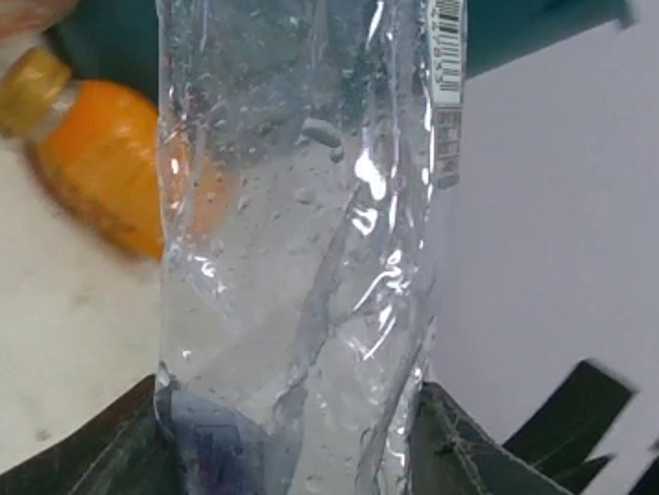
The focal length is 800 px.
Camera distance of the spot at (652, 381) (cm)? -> 72.7 centimetres
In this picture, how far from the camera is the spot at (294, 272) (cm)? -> 12.3 centimetres
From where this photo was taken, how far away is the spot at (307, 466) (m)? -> 0.121 metres
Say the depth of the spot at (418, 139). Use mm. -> 126 millimetres
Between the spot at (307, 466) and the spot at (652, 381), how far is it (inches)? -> 26.9 inches
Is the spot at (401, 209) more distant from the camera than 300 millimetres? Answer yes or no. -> no
